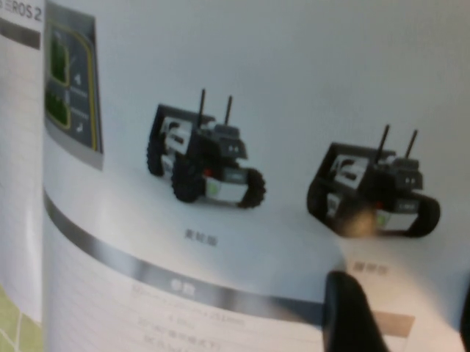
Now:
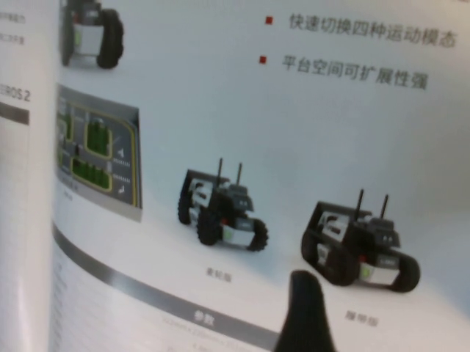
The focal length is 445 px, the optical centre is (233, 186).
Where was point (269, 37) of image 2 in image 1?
out of view
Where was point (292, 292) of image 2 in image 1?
on the gripper
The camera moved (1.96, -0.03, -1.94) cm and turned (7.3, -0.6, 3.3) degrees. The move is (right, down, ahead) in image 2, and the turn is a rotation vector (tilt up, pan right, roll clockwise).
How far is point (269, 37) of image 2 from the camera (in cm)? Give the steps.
Same point in image 1: out of view, so can't triangulate
Estimated depth: about 12.5 cm
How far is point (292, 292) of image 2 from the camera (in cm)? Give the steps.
Same point in image 1: it moves with the camera, so can't triangulate
Estimated depth: about 10.1 cm
